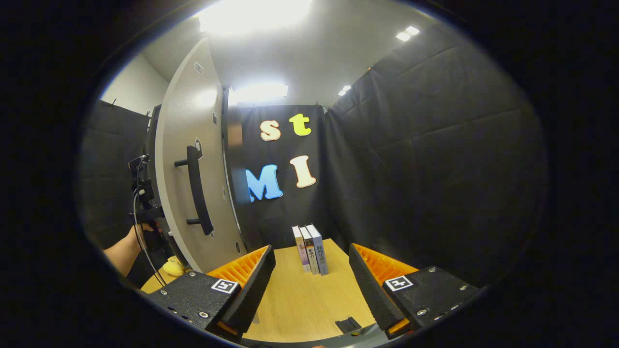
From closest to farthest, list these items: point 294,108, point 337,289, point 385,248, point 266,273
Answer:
point 266,273 → point 337,289 → point 385,248 → point 294,108

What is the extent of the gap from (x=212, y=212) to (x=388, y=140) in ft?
2.550

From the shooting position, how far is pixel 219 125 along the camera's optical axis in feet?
1.308

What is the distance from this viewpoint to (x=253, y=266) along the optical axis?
99 millimetres

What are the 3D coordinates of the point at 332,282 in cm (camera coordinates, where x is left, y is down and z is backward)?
(-8.2, 44.8, -45.1)

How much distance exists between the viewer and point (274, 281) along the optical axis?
49.2cm

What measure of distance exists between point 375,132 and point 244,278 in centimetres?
87.7

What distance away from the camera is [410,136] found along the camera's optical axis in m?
0.541

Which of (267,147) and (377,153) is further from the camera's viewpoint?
(267,147)

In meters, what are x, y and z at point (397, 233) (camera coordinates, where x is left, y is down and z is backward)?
(-0.446, 0.324, -0.651)

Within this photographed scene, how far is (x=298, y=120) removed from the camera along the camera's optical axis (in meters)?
1.297

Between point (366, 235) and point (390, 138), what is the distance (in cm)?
67.8

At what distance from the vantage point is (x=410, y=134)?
0.540 m

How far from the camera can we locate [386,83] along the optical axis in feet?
1.919

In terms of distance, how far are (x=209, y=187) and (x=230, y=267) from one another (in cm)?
25.8

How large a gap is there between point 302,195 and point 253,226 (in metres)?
0.543

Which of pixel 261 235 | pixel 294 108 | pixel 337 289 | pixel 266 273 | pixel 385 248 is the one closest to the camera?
pixel 266 273

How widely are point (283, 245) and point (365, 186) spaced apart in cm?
73.1

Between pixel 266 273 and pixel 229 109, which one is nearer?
pixel 266 273

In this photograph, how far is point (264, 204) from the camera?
1.042 metres

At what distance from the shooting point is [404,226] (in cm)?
61.2

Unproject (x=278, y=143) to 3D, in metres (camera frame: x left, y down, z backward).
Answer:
(0.254, -0.308, -1.187)

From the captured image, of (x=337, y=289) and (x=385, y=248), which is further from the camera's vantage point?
(x=385, y=248)
